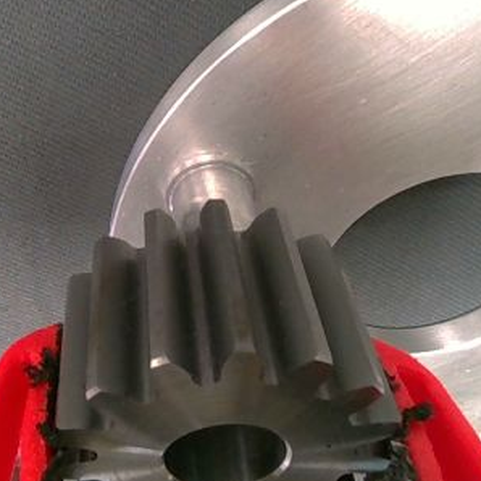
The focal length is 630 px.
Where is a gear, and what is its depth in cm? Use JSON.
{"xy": [225, 393], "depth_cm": 7.0}
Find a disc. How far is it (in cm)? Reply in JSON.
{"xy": [468, 46], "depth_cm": 9.8}
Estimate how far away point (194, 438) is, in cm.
8.5
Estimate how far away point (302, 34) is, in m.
0.096
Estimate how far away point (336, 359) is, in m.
0.072
